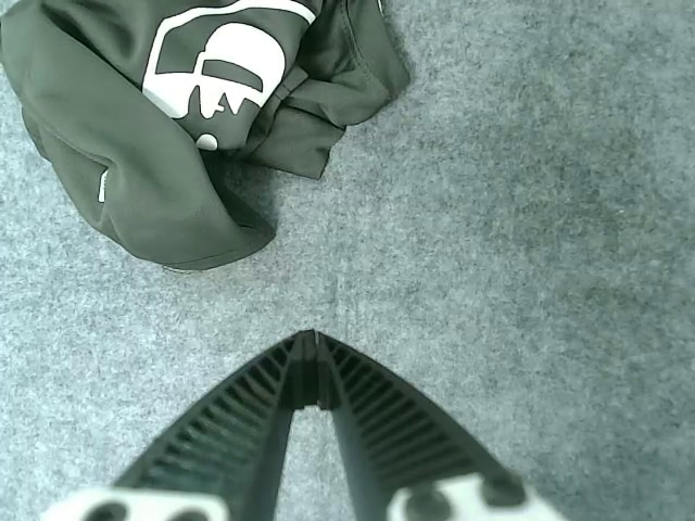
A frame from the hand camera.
- Distance between the spot at pixel (490, 203) and the spot at pixel (341, 127) please
Options: 5 centimeters | 9 centimeters | 15 centimeters | 3 centimeters
- 9 centimeters
- How far apart are the spot at pixel (362, 173) and the spot at pixel (588, 265) in real space, point to point?
Options: 7 centimeters | 13 centimeters
- 13 centimeters
- So how far is the spot at pixel (522, 289) from the spot at pixel (59, 282)?
Options: 26 centimeters | 14 centimeters
- 26 centimeters
